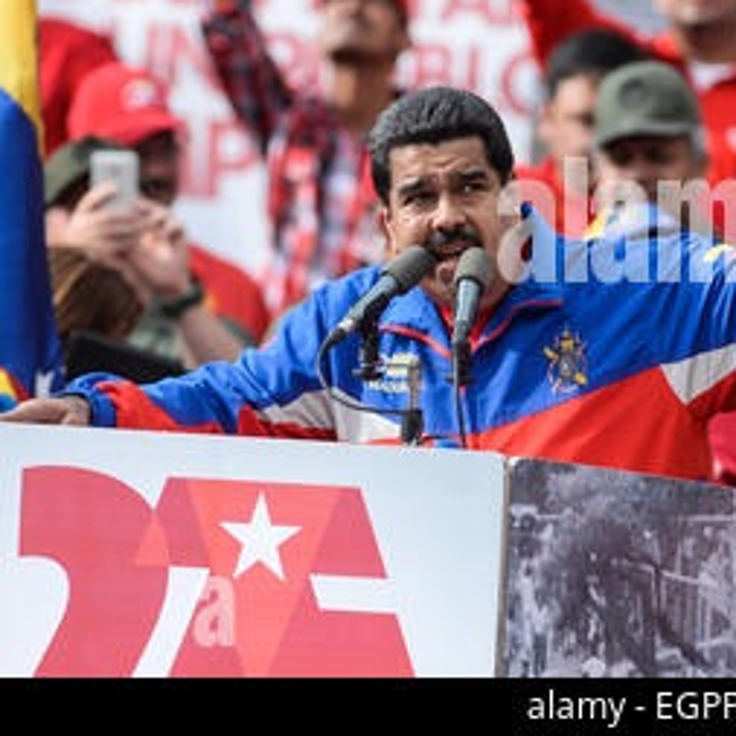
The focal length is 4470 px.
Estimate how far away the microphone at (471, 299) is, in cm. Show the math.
Opposite edges: (482, 248), (453, 349)
Physical size across the view: about 16.0 cm
Size in the image = sqrt((482 - 453)^2 + (349 - 248)^2) = 105 px
Depth = focal length * physical size / size in the image = 4470 * 16.0 / 105 = 681.1 cm
